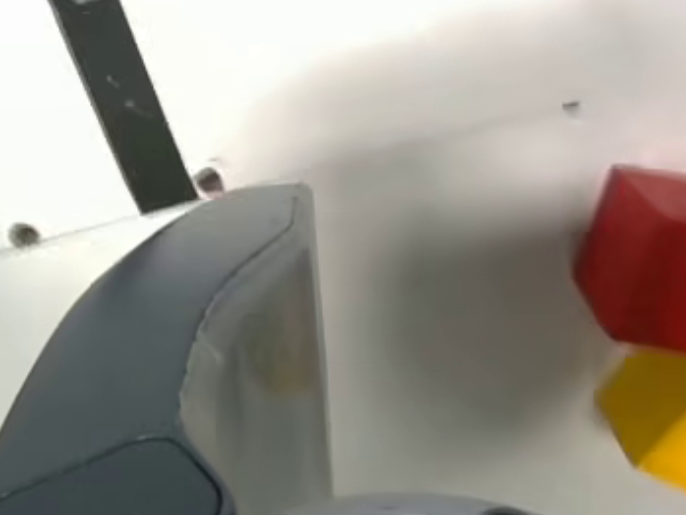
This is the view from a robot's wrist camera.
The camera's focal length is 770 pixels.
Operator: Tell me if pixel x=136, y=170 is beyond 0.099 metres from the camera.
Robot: yes
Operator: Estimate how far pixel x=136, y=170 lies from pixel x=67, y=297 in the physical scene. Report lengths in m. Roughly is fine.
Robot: 0.05
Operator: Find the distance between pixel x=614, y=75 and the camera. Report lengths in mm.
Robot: 227
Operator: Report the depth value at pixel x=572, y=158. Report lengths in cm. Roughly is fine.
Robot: 24
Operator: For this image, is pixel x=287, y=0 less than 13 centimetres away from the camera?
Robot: no
